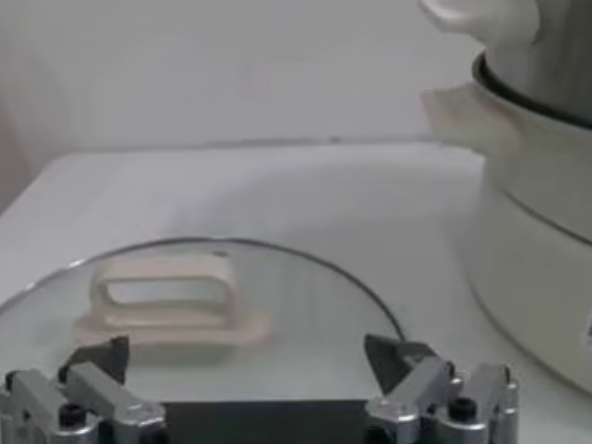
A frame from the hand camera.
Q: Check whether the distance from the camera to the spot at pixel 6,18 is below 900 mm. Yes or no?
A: yes
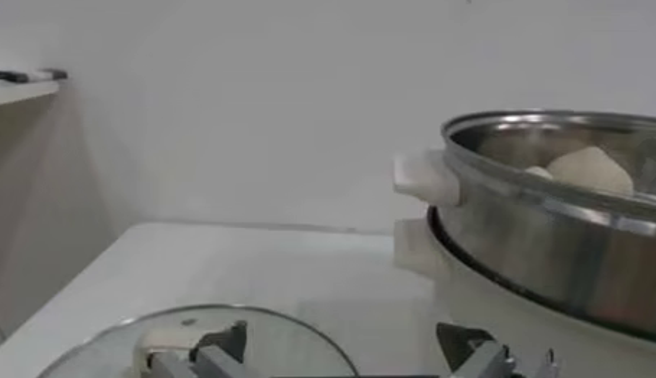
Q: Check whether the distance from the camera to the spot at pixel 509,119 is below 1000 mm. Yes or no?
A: yes
